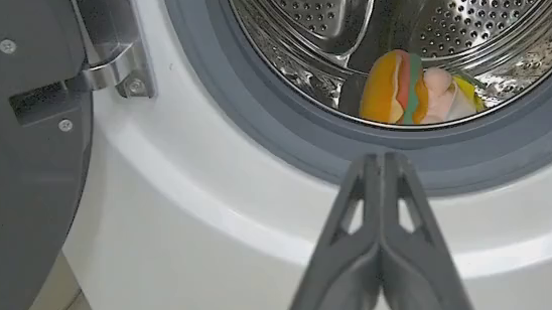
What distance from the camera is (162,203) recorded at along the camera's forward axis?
429mm

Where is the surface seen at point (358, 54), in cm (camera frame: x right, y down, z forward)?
(12.2, -15.3, 75.0)

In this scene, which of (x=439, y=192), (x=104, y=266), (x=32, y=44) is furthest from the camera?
(x=104, y=266)

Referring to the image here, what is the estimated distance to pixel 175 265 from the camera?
0.47m

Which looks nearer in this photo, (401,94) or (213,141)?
(213,141)

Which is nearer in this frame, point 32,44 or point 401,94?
point 32,44

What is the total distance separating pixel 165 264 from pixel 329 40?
419 mm

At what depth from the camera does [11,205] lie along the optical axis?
0.34 m

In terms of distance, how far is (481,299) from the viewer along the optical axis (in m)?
0.43

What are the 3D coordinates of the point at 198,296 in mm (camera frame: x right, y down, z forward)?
(-70, 132, 494)

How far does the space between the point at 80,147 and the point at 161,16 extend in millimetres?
100

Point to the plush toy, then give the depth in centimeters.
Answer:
(416, 93), 53.4 centimeters

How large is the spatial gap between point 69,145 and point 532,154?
0.32 meters

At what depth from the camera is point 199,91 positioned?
0.39 metres

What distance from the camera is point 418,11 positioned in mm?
691

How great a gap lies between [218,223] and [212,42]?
0.16 m

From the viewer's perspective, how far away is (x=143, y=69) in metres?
0.38

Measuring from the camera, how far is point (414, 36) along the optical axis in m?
0.72
